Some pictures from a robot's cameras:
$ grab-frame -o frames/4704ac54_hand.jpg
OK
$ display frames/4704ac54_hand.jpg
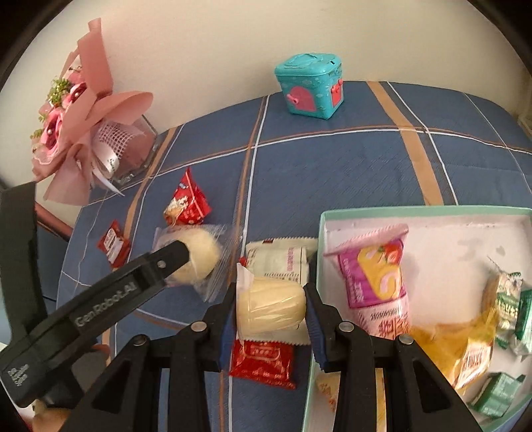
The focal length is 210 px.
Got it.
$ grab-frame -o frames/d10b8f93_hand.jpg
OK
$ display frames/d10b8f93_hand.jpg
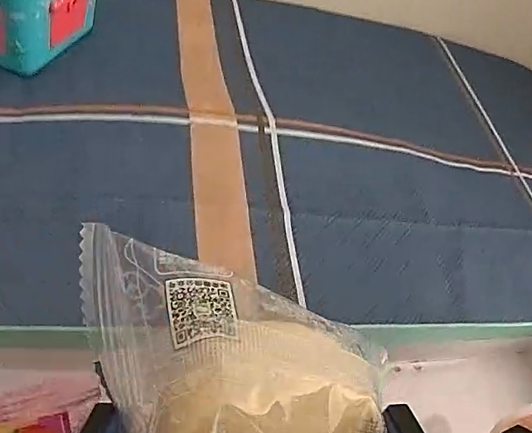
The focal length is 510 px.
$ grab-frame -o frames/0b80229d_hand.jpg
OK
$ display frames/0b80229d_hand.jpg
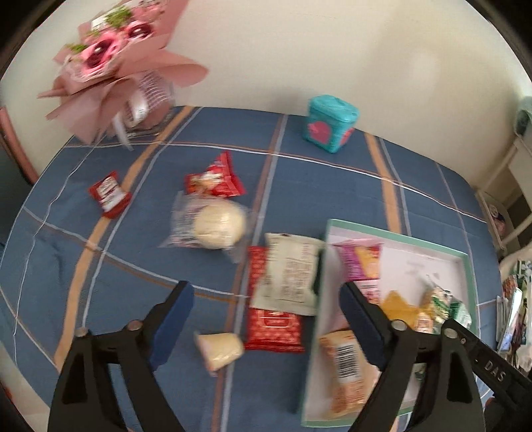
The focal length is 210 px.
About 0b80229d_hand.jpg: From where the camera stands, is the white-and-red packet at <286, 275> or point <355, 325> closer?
That's point <355, 325>.
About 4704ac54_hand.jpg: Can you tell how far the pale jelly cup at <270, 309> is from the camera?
9.5 centimeters, roughly.
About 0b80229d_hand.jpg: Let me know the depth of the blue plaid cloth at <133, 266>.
21.4 centimeters or so.
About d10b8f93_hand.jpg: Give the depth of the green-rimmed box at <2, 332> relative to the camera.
The depth is 14.7 centimeters.
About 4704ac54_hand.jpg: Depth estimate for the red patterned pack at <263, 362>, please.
Somewhere near 14.3 centimeters.
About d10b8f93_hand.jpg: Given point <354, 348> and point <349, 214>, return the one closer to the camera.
The nearer one is point <354, 348>.
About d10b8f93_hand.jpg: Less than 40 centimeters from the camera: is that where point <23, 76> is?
yes
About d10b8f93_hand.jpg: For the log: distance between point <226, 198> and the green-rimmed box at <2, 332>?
Close to 12.7 centimeters.
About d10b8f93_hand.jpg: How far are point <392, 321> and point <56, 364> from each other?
Best guess: 15.2 centimeters.
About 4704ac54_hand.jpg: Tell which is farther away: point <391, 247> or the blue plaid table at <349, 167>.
The blue plaid table at <349, 167> sits farther back.
